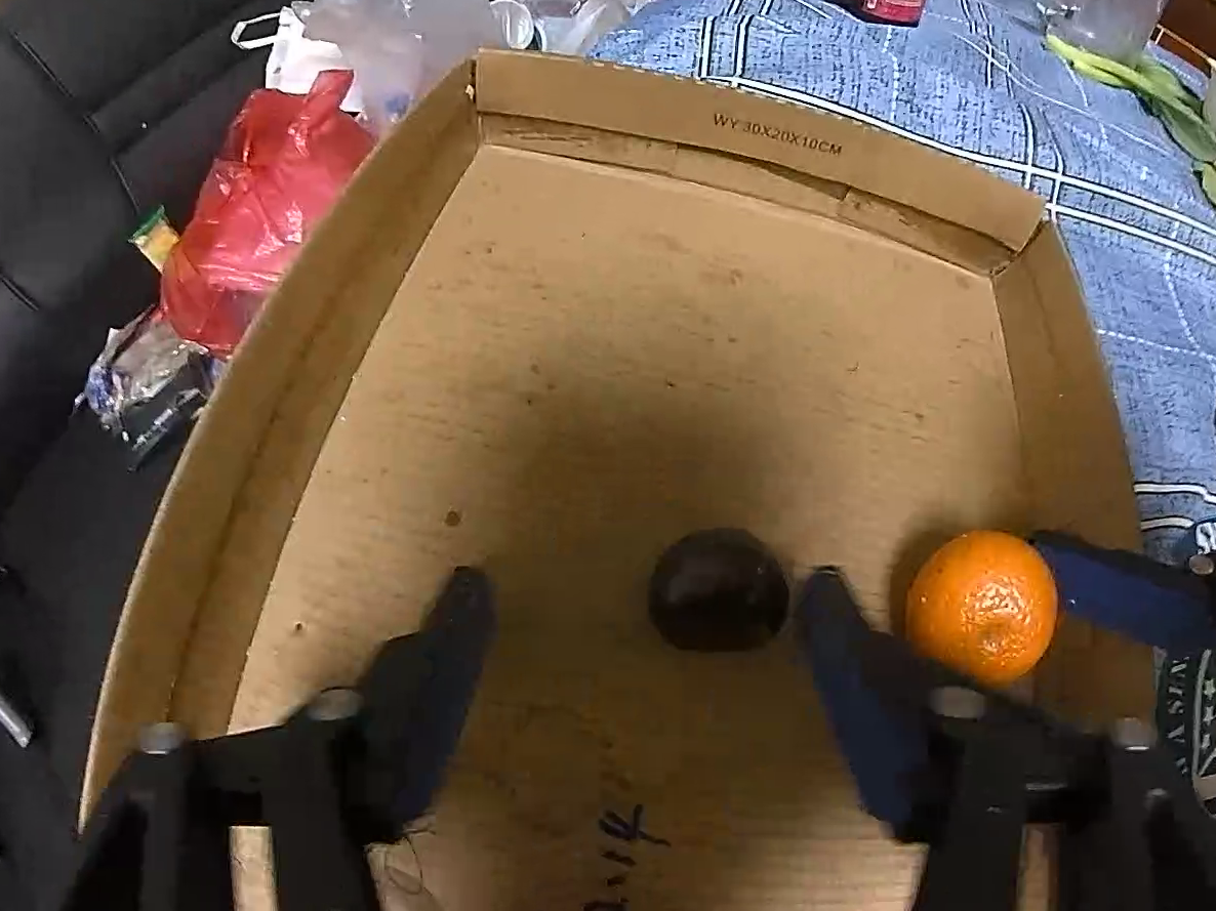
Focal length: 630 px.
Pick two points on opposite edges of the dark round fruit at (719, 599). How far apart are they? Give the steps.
Physical size: about 2.6 cm
Edges: (719, 529), (719, 651)
Size in pixels = 651 - 529 = 122 px
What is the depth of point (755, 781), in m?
0.113
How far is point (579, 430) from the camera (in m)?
0.152
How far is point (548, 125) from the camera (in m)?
0.193
